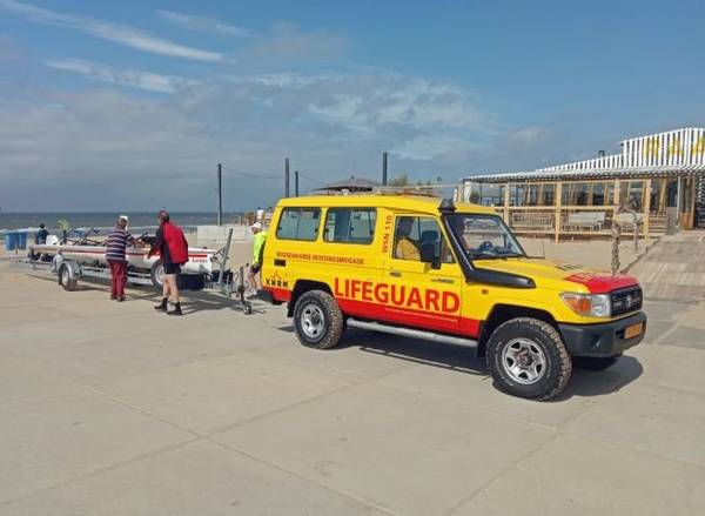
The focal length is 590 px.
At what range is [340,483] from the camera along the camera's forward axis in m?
3.91

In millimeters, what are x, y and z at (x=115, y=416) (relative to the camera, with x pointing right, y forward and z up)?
(-2029, 5051, -1360)

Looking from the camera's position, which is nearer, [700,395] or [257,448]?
[257,448]

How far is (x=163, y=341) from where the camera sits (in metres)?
8.04

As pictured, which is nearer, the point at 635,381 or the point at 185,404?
the point at 185,404

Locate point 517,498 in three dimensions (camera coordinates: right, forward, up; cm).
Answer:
(106, 377, -154)

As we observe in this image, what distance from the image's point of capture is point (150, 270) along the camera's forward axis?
40.0 ft

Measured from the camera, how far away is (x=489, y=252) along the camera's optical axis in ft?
22.1

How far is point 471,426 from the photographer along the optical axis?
5.05 meters

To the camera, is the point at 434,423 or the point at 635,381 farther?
the point at 635,381

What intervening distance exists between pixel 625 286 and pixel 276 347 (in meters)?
4.32

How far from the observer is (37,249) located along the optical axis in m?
15.1

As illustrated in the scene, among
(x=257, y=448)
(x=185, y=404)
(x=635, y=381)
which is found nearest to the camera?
(x=257, y=448)

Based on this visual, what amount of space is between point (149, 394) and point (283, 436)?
1737 mm

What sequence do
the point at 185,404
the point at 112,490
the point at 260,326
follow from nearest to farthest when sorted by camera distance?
1. the point at 112,490
2. the point at 185,404
3. the point at 260,326

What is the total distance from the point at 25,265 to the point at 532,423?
14.0 meters

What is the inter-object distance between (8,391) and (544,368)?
5.17 meters

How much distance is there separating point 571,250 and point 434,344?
13.0 metres

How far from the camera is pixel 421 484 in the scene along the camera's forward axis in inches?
154

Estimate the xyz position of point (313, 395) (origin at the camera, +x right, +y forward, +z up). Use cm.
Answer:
(-38, 576, -134)

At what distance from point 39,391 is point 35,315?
188 inches

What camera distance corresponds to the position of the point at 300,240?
26.2ft

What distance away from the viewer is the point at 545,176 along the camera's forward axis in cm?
2945
